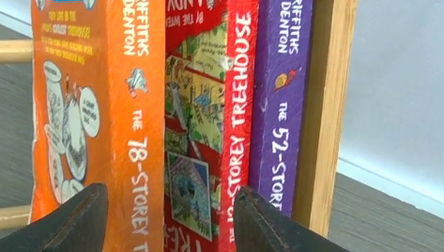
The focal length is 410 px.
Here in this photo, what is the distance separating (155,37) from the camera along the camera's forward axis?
0.487 ft

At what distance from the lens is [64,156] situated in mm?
204

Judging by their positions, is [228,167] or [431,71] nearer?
[228,167]

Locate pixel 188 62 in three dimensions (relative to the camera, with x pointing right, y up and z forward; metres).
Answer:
(-0.015, 0.027, 0.176)

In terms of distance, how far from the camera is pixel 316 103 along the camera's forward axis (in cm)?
17.8

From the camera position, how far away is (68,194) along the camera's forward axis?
8.15 inches

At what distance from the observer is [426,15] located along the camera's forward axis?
0.311m

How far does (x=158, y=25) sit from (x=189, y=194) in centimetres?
8.2

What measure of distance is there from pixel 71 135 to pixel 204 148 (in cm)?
6.6

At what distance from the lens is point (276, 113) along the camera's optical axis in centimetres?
16.9

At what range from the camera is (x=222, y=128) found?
0.544 feet

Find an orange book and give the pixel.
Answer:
(103, 100)

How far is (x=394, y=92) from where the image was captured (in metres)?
0.373

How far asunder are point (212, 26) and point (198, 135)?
0.156 ft

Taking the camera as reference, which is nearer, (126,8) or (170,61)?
(126,8)

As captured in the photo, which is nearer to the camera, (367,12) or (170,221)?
(170,221)

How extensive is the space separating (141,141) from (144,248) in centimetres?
4.7

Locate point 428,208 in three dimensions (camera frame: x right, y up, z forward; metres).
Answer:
(0.214, -0.087, 0.445)
